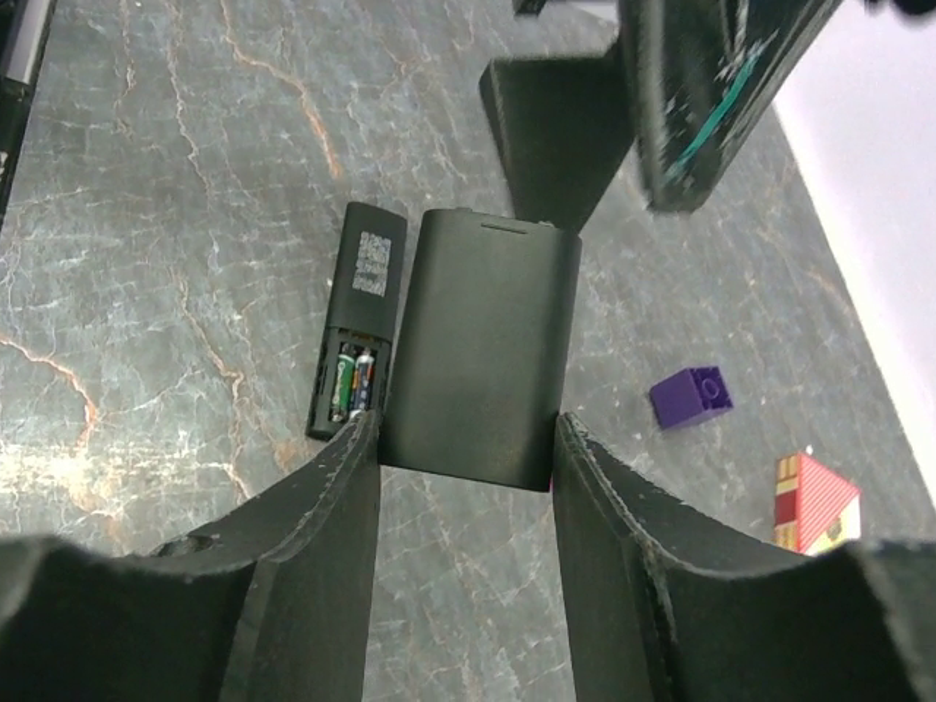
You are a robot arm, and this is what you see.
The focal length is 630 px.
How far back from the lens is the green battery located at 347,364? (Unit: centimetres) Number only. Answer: 34.0
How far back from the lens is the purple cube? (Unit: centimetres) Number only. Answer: 41.5
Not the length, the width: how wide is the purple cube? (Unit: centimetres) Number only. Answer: 3.5
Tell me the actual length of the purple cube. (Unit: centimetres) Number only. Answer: 4.9
